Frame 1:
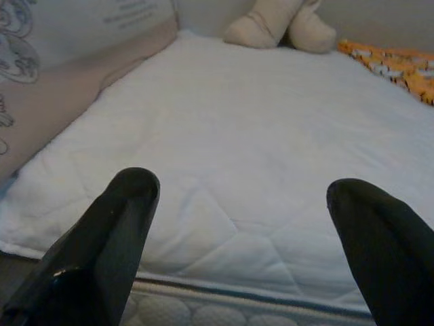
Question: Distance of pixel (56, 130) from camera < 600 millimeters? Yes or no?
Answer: yes

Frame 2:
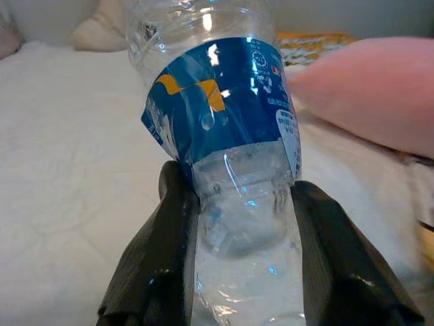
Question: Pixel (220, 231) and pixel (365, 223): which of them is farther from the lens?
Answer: pixel (365, 223)

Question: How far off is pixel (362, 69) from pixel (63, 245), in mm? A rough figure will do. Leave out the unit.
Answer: 479

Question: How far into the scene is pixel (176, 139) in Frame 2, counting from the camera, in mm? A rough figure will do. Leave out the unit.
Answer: 95

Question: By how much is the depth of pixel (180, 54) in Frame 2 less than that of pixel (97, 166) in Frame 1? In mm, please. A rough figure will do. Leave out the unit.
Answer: 264

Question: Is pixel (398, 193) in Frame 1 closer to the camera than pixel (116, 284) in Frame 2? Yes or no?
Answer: no

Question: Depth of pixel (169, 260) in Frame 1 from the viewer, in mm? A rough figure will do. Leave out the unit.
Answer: 303

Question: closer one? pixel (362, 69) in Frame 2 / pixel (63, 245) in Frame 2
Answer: pixel (63, 245) in Frame 2

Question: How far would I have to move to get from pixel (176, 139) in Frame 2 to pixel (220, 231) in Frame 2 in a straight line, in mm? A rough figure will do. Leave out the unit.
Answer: 37

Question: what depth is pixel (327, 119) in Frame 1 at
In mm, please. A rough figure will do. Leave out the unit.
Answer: 597

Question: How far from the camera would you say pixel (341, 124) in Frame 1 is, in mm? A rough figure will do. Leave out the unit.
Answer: 588

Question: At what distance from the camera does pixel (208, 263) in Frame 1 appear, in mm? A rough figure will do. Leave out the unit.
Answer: 303

